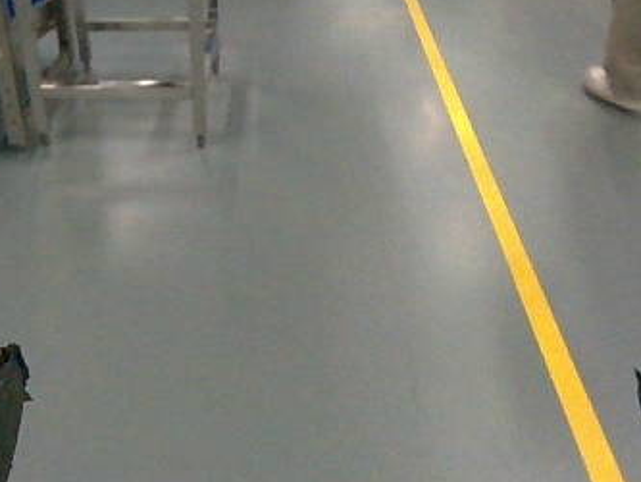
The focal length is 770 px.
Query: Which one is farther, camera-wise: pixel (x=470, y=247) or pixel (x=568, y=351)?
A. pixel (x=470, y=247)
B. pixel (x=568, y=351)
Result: A.
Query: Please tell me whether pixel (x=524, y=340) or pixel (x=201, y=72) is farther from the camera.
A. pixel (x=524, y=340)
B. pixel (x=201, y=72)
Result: B.
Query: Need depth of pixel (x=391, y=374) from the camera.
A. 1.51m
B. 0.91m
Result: A.
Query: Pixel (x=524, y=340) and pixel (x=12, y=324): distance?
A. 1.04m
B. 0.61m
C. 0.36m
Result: A.
